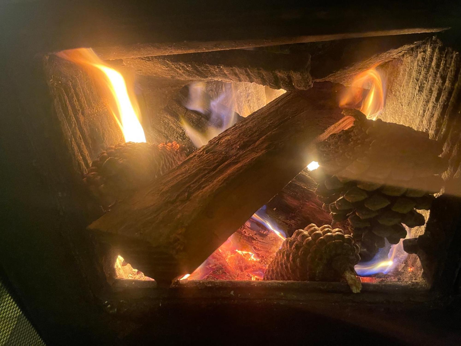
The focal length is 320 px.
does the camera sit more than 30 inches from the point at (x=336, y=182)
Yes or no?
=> no
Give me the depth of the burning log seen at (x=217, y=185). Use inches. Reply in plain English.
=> That's 12.2 inches.
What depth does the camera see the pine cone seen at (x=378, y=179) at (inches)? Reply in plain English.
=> Its depth is about 11.3 inches.
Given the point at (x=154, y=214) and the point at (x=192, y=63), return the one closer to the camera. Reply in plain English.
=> The point at (x=154, y=214) is nearer.
